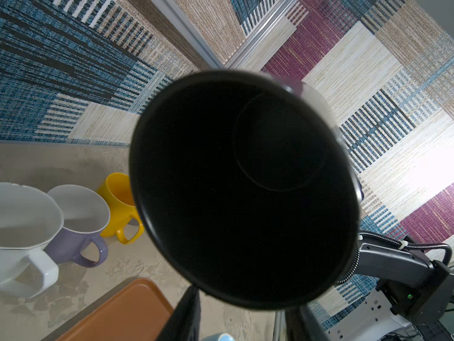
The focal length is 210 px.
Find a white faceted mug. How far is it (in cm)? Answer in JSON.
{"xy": [14, 216], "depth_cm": 25.1}
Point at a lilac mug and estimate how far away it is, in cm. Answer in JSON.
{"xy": [83, 206], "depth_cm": 35.6}
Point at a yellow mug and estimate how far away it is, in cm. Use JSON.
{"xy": [120, 211], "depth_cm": 37.6}
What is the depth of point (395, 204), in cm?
70.0
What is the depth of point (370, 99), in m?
0.685
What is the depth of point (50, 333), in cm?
26.9
